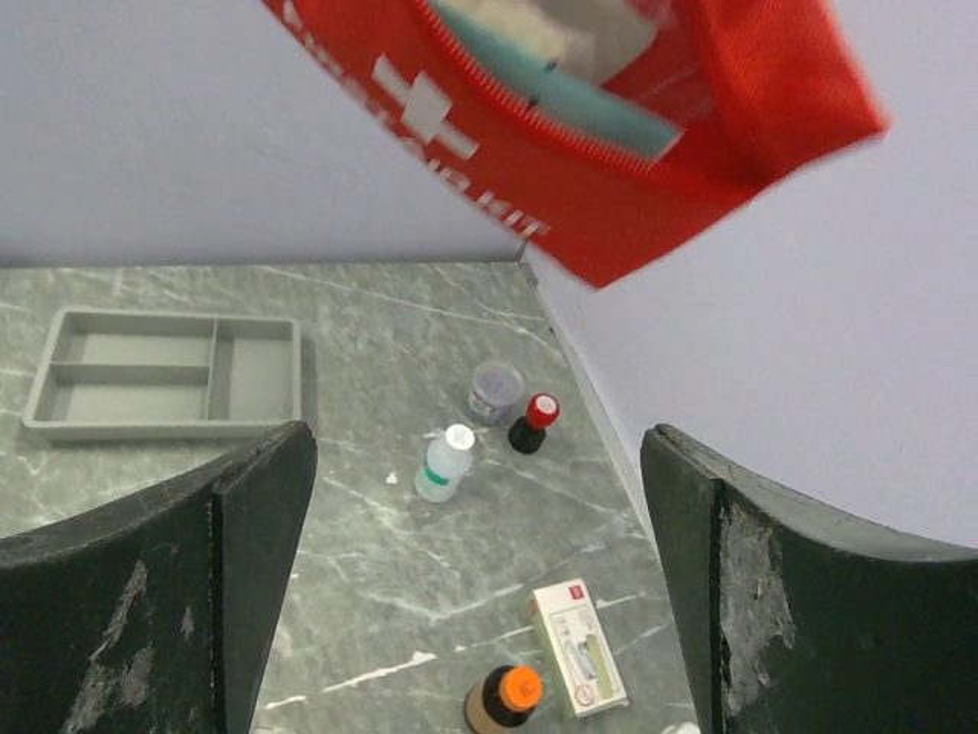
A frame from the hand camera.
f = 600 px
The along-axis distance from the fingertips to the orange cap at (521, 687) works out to 0.016 meters.
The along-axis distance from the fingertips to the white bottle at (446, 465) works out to 0.211 meters.
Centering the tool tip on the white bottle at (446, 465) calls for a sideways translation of 0.049 meters left.
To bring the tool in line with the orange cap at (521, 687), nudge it right.
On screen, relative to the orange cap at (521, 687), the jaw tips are higher.
